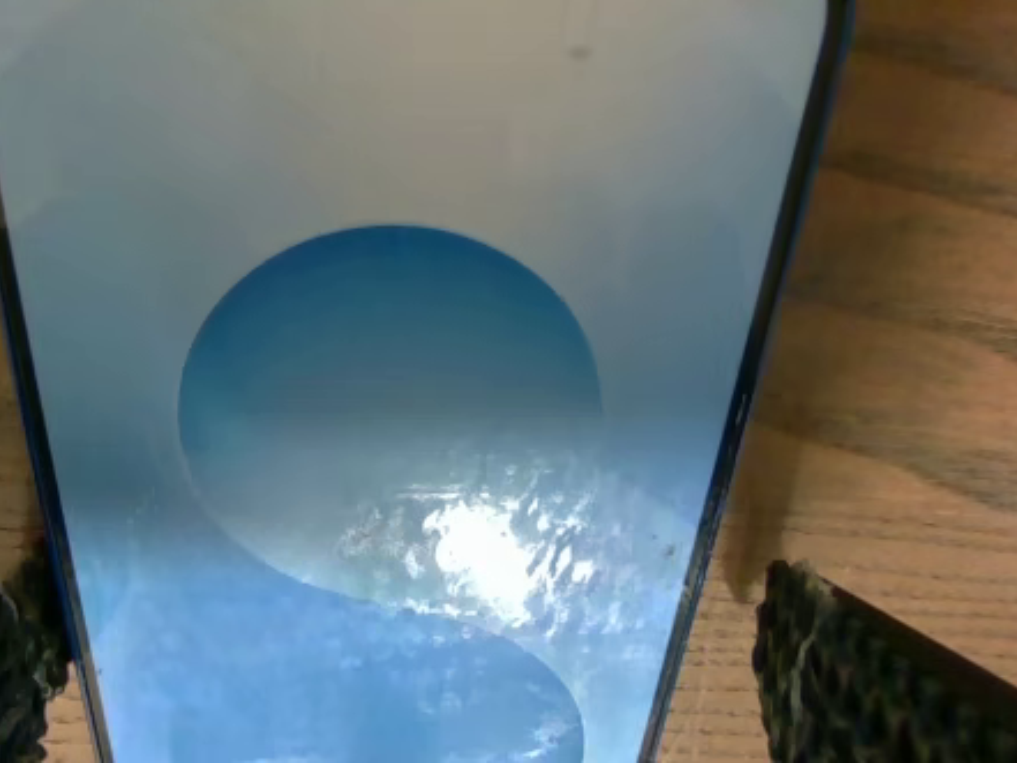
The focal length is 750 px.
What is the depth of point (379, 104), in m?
0.066
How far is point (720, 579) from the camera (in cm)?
10.2
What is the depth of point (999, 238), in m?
0.083
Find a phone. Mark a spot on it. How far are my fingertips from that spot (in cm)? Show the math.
Where the fingertips would meet: at (411, 614), depth ≈ 9.5 cm
Phone: at (395, 167), depth ≈ 6.8 cm
Forward = object depth − fingertip depth = 6.8 − 9.5 = -2.7 cm
Right of the fingertips ≈ -0.1 cm
Down from the fingertips ≈ -5.0 cm
Straight-line distance = √(forward² + right² + down²) = √((-2.7)² + (-0.1)² + (-5.0)²) = 5.7 cm
